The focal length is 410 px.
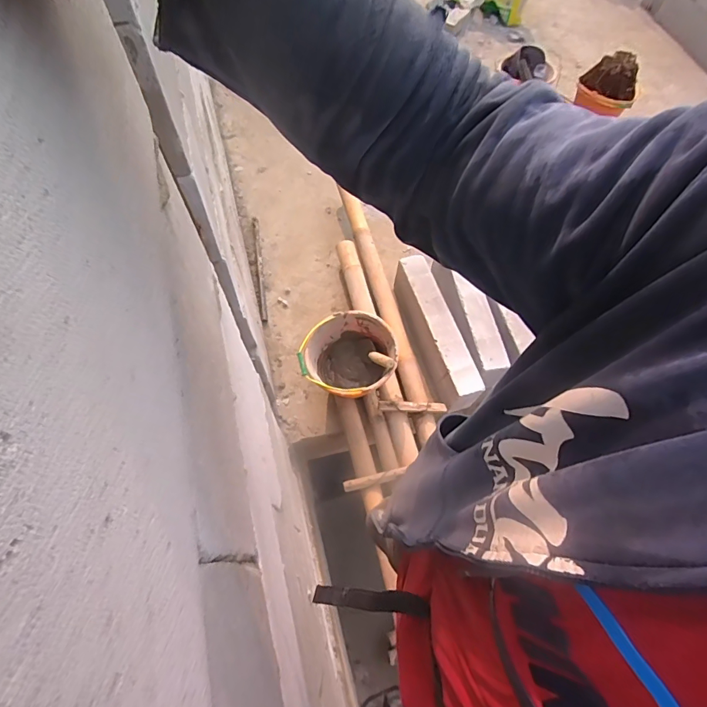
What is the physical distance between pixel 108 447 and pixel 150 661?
2.91 inches

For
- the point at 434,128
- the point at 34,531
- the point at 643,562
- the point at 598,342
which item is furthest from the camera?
the point at 434,128

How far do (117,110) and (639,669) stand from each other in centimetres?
42.1

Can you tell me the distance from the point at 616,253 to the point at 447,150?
0.416 feet

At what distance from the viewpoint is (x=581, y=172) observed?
233 millimetres

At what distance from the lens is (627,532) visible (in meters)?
0.199

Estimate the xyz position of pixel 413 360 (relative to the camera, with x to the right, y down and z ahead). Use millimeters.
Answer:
(226, 25, 1551)

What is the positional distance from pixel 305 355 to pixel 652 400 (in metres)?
1.162

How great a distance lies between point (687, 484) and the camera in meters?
0.180

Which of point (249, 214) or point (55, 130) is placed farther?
point (249, 214)

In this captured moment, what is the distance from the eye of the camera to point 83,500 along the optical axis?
124 mm

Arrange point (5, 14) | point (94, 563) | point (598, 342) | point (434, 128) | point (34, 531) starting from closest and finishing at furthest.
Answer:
point (34, 531) < point (94, 563) < point (5, 14) < point (598, 342) < point (434, 128)

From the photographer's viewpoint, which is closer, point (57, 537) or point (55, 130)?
point (57, 537)

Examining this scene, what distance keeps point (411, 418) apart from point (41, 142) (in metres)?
1.428

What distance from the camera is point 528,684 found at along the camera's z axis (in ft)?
0.904

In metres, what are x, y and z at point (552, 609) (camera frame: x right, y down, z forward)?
(0.124, 0.159, 0.257)

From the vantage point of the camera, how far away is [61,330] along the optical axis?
0.439 ft

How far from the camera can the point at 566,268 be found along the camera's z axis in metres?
0.250

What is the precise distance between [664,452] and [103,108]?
34.4 cm

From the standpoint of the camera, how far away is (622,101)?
6.944 feet

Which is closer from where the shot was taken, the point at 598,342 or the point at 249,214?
the point at 598,342

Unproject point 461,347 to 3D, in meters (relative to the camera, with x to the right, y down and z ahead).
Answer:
(0.380, -0.022, 1.456)

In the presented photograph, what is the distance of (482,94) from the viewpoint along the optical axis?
10.83 inches
